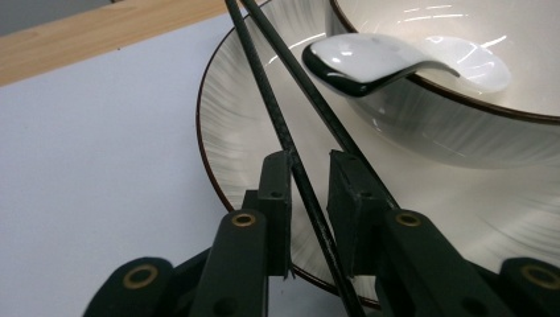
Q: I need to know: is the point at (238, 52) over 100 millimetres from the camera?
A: yes
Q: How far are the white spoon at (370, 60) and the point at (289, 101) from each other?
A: 99 millimetres
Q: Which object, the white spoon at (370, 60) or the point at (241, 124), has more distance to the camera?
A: the point at (241, 124)
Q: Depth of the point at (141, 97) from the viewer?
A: 178 millimetres
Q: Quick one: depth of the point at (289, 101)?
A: 157 millimetres
